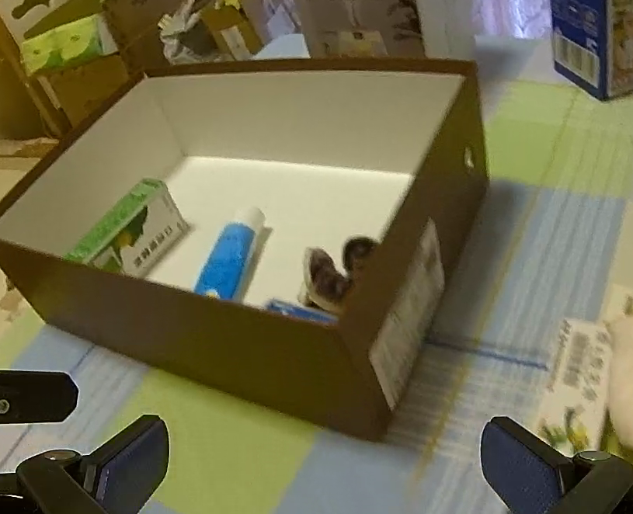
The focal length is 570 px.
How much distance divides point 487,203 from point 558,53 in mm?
237

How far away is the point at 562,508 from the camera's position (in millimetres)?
74

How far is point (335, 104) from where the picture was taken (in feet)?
1.587

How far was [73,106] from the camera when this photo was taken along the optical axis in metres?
1.336

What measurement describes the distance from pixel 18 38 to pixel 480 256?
1.386 metres

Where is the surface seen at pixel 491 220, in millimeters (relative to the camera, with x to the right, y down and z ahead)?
(138, -30, 448)

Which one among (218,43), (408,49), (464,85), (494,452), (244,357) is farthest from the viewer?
(218,43)

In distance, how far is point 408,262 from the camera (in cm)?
32.4

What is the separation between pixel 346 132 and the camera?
50.1 centimetres

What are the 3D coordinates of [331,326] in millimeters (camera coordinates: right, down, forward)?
(7, 31, 258)

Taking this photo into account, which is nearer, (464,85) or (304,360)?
(304,360)

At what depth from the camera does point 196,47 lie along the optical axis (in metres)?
1.241

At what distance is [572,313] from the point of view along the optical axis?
36.6cm

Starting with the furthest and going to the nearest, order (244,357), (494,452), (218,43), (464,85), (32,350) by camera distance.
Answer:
(218,43) → (32,350) → (464,85) → (244,357) → (494,452)

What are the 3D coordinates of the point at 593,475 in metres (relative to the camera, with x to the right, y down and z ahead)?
(0.045, 0.035, 0.083)

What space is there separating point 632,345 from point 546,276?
0.118 meters

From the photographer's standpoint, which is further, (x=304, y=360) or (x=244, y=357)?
(x=244, y=357)

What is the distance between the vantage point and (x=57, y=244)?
499 mm

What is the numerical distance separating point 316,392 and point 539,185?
27.4 centimetres

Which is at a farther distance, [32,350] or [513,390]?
[32,350]

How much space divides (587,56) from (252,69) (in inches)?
12.96

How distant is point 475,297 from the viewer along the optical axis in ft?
1.306

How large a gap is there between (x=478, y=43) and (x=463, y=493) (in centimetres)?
55.3
